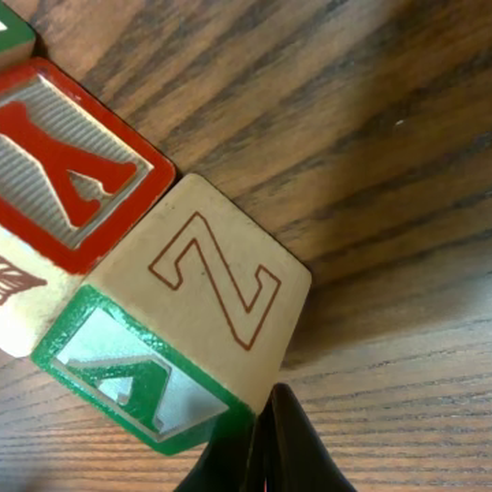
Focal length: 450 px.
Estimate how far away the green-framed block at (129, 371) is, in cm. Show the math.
Physical size ≈ 3.1 cm
Edges: (56, 319), (217, 435)
Apparent size = √((217 − 56)² + (435 − 319)²) = 198 px
Distance = focal length × physical size ÷ apparent size = 450 × 3.1 ÷ 198 = 7.0 cm
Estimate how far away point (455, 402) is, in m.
0.092
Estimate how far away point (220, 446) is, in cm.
6.6
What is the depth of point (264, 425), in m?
0.076
